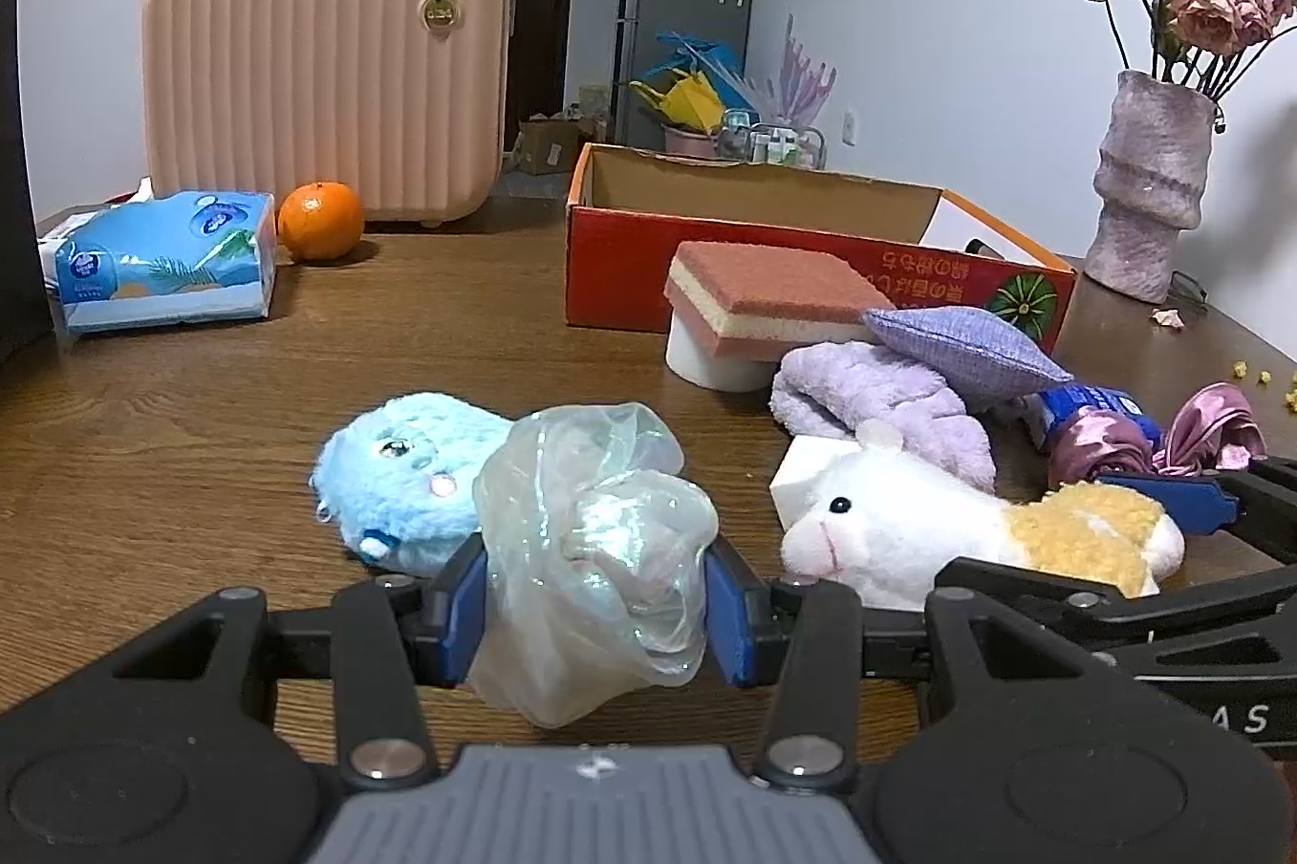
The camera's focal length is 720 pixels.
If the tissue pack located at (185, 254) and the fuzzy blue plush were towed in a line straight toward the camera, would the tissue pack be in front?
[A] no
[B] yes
A
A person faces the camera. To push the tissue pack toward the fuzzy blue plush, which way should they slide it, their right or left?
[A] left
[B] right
A
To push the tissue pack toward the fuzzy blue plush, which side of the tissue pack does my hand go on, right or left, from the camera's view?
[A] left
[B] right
A
